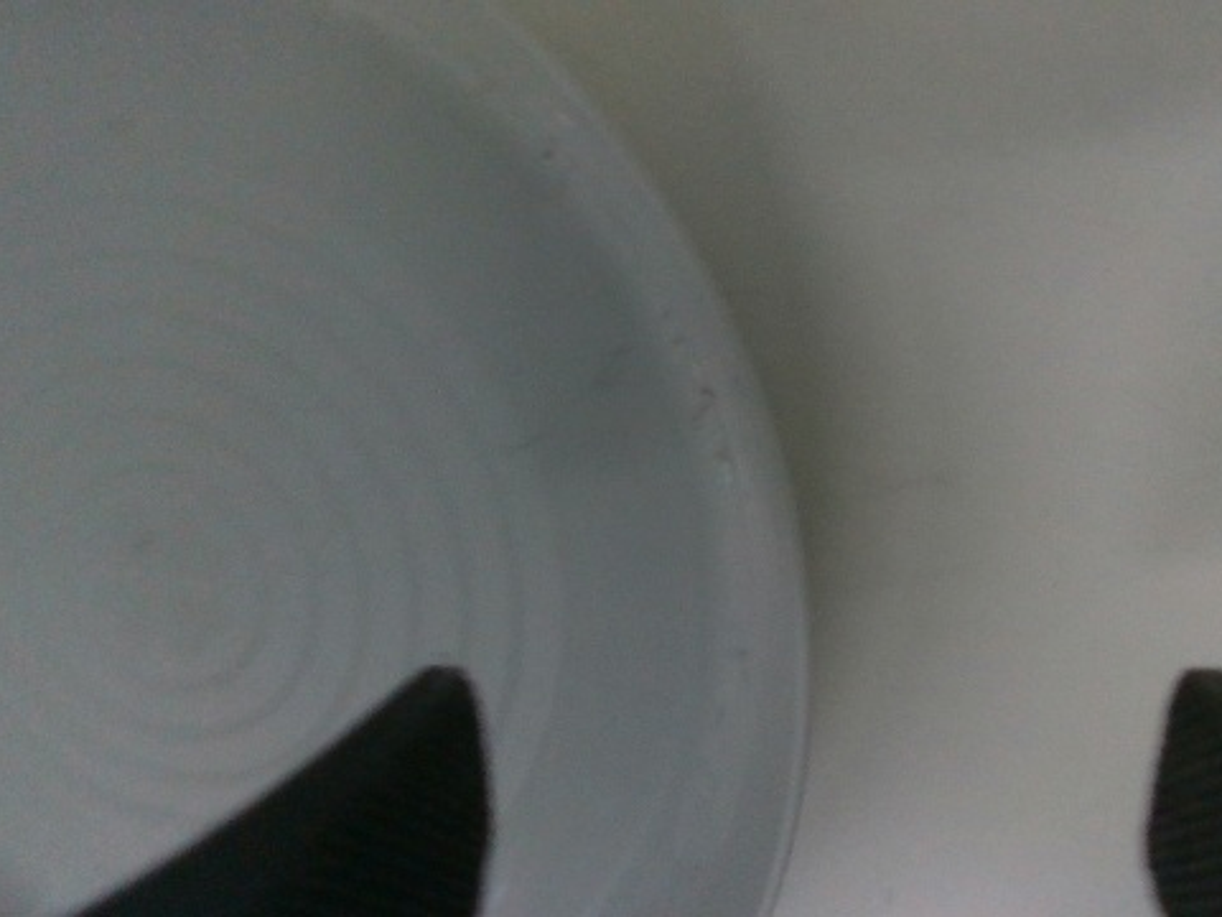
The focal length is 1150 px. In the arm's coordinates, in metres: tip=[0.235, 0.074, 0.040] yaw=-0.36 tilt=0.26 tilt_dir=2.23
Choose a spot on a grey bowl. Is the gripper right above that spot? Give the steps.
Grey bowl: at (271, 510)
Spot straight below the gripper: (865, 634)
Gap right in the picture ≈ -0.081 m
Gap up in the picture ≈ 0.013 m
Picture right, in the arm's axes = (cos(yaw), sin(yaw)) = (cos(-0.36), sin(-0.36)) = (0.936, -0.352)
Picture up, in the arm's axes = (-sin(yaw), cos(yaw)) = (0.352, 0.936)
Move = gap right * picture right + gap up * picture up = -0.081 * (0.936, -0.352) + 0.013 * (0.352, 0.936) = (-0.071, 0.041) m
Target = tip + move = (0.235, 0.074) + (-0.071, 0.041) = (0.164, 0.115) m
Distance to move = sqrt((-0.071)^2 + 0.041^2) = 0.082 m
Lined up (within 0.02 m)? 0.082 >= 0.02, so no
